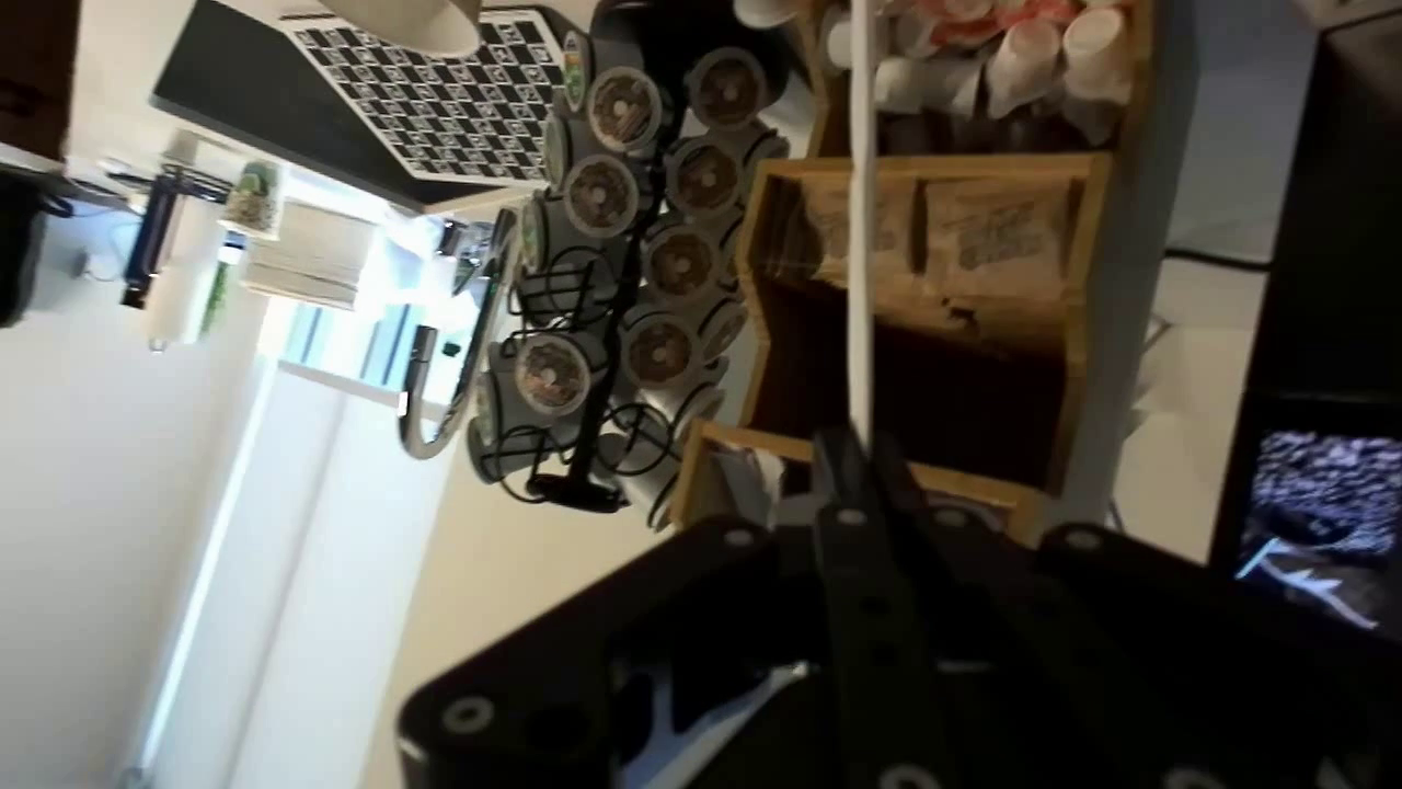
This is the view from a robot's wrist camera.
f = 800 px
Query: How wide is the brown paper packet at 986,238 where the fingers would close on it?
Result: 6.0 centimetres
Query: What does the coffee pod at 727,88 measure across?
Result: 5.2 centimetres
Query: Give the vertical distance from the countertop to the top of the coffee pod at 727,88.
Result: 8.5 centimetres
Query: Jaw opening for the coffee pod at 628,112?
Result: 5.3 centimetres
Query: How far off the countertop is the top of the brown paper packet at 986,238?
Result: 19.2 centimetres
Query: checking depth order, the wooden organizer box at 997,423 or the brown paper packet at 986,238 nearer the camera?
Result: the brown paper packet
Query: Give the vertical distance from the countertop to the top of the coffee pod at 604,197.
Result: 17.4 centimetres
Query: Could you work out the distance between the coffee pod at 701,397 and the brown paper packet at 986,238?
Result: 22.5 centimetres
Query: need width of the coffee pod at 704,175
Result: 5.0 centimetres
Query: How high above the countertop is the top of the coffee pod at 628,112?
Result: 11.7 centimetres
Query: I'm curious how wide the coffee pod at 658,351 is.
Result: 5.0 centimetres
